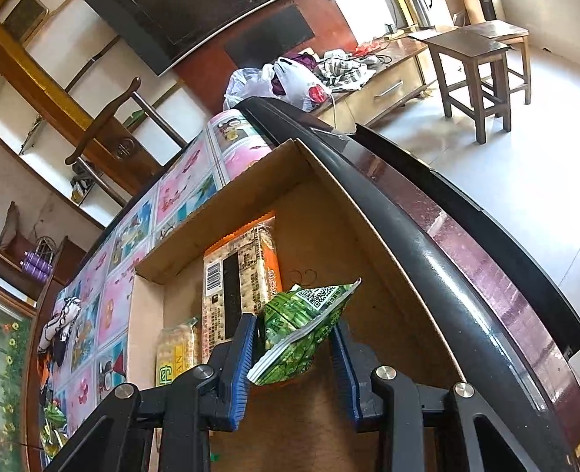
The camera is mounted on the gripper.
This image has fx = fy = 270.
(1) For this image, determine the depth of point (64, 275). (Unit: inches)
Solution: 46.7 inches from the camera.
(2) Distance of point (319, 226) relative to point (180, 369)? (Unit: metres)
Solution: Straight line: 0.141 metres.
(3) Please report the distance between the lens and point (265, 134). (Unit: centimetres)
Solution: The depth is 33.9 centimetres.
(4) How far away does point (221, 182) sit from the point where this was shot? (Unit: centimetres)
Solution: Its depth is about 30.9 centimetres.
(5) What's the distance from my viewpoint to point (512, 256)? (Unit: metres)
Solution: Estimated at 0.155 metres.
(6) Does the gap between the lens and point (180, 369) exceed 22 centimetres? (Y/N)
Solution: N
